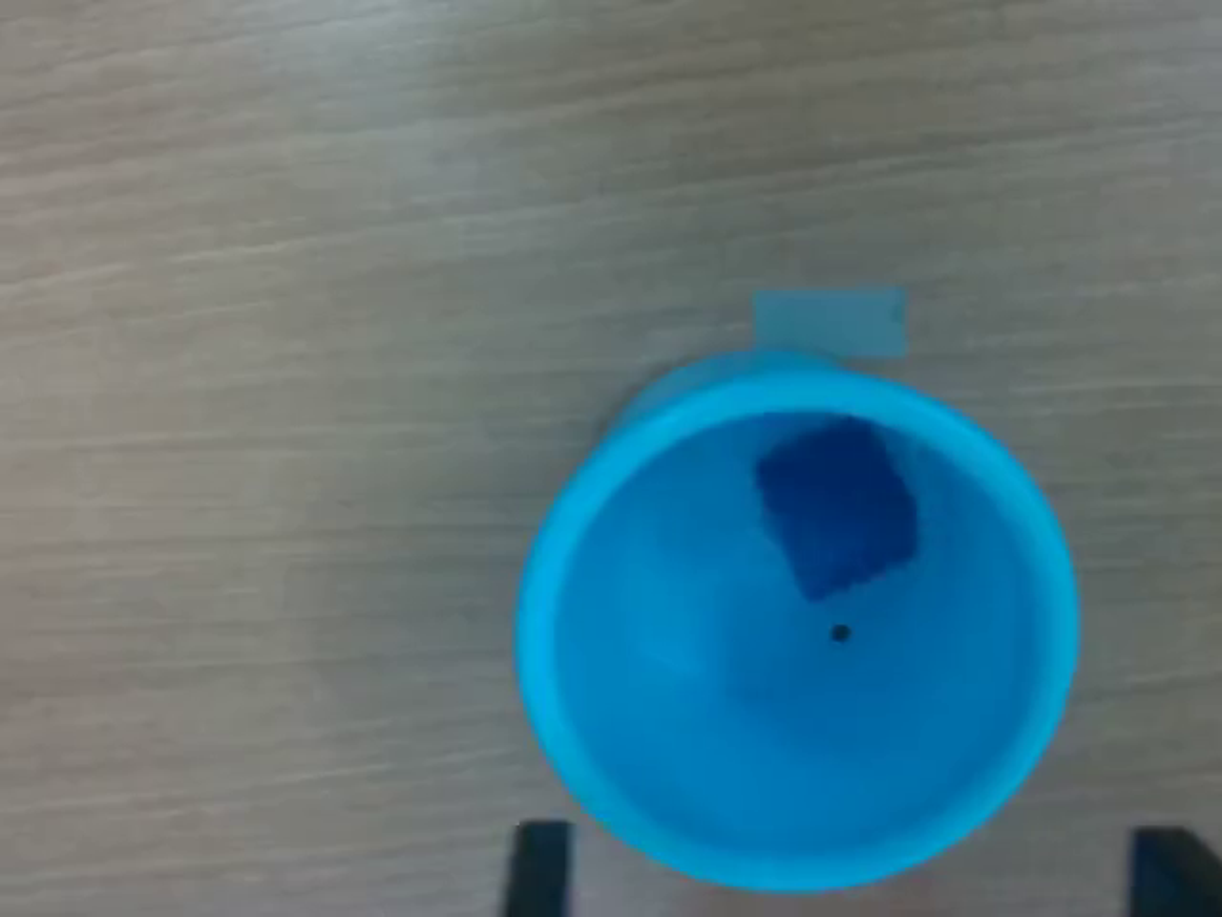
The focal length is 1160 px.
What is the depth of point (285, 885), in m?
0.310
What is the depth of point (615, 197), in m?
0.259
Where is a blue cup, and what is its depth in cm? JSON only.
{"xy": [766, 749], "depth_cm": 25.5}
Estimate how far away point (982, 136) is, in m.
0.254
